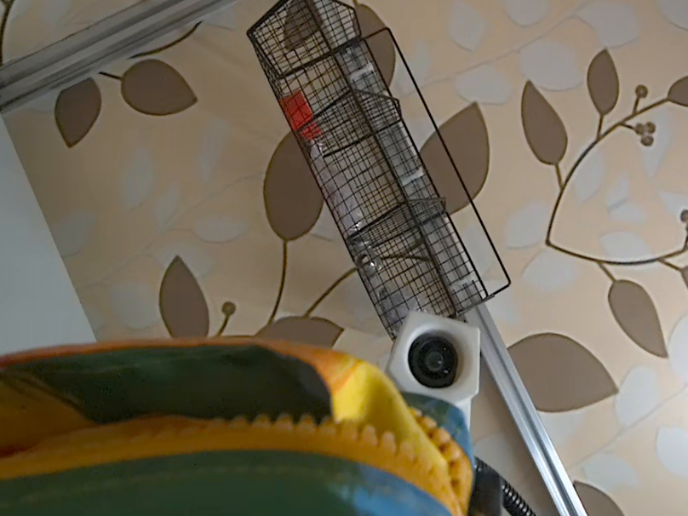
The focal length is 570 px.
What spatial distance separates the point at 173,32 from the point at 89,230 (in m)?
0.266

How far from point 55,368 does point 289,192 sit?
0.686 metres

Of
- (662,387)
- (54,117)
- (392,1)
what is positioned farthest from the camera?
(54,117)

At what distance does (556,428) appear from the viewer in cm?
68.4

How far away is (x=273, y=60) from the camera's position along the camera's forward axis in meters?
0.740

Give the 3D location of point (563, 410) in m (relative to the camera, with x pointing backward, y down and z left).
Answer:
(-0.685, 0.183, -0.280)

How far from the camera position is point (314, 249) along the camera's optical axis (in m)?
0.768

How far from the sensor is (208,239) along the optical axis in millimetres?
794

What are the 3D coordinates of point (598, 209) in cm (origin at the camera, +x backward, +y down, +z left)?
(-70.2, -6.0, -33.7)

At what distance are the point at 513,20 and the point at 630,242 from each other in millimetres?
323

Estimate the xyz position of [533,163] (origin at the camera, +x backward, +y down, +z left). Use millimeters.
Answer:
(-722, -117, -253)

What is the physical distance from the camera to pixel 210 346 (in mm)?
98

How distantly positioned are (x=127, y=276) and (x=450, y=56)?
0.498 m

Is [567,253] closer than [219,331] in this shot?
Yes

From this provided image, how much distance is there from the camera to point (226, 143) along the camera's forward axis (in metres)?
0.802

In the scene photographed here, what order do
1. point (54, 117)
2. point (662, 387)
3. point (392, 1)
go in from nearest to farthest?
point (662, 387), point (392, 1), point (54, 117)

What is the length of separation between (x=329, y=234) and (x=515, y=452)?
0.353m

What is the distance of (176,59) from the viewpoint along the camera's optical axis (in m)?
0.825

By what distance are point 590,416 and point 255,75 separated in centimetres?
61.0

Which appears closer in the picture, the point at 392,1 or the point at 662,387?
the point at 662,387

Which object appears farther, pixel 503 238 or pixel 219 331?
pixel 219 331

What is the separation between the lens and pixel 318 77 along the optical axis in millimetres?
722

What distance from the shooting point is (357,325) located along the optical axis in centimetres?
74.8
